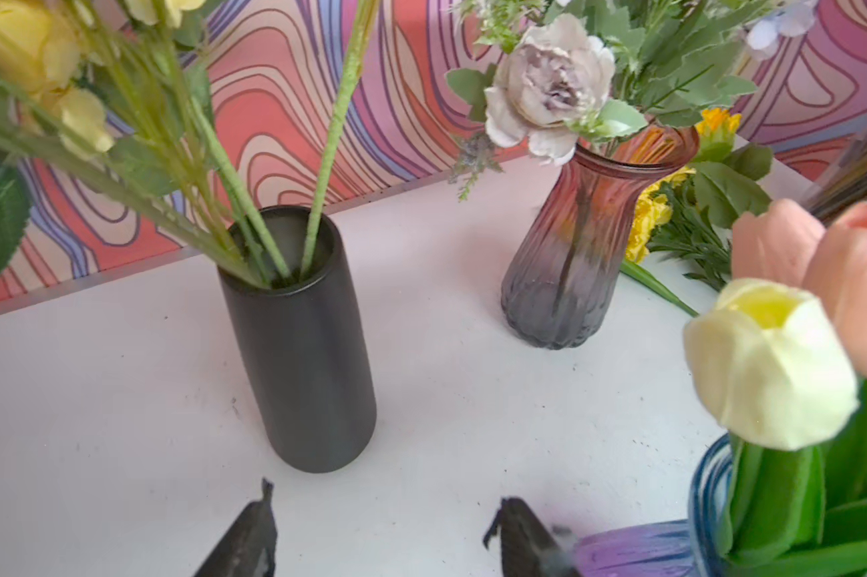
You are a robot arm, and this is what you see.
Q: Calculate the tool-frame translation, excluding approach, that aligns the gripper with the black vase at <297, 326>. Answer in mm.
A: Move 47 mm left and 48 mm down.
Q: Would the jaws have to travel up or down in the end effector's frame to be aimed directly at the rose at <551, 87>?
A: Move the gripper up.
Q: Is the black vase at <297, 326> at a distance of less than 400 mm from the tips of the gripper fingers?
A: Yes.
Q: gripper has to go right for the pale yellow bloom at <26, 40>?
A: No.
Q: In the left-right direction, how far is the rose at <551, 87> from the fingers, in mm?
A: I'd say 83 mm right.
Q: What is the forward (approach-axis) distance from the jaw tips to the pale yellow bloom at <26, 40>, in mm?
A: About 121 mm, forward only.
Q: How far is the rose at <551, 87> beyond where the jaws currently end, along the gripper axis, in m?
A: 0.174 m or so.
